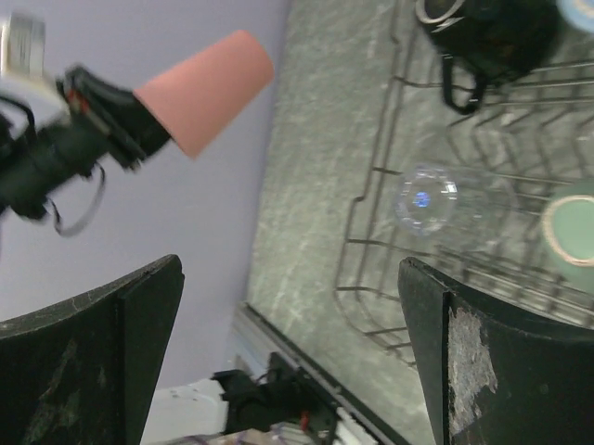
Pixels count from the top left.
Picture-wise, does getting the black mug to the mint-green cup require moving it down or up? down
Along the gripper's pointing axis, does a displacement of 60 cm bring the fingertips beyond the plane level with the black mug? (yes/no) yes
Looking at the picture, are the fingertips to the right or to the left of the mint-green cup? left
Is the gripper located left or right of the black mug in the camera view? left
